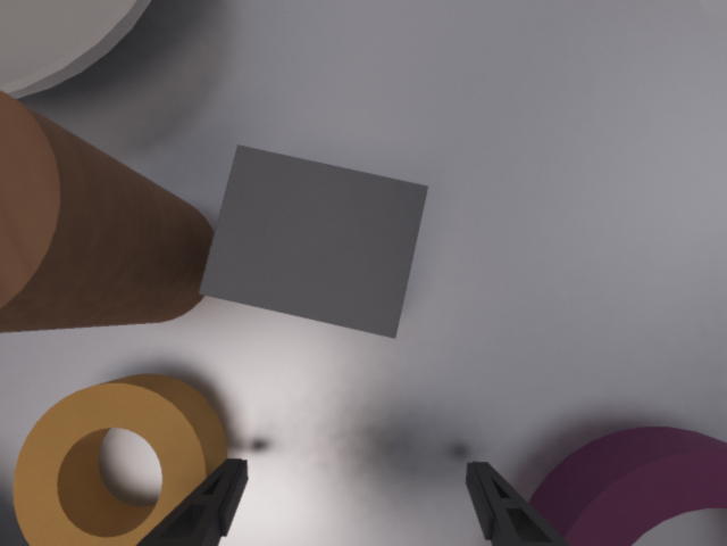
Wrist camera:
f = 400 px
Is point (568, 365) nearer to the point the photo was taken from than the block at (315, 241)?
Nope
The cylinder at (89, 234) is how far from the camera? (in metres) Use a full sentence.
Measured from the camera, the cylinder at (89, 234) is 0.079 metres away.
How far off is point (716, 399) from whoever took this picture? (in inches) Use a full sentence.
The camera is separated from point (716, 399) by 5.6 inches.
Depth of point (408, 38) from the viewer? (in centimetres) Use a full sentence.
Point (408, 38) sits 15.5 centimetres from the camera.
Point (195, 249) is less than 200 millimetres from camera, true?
Yep
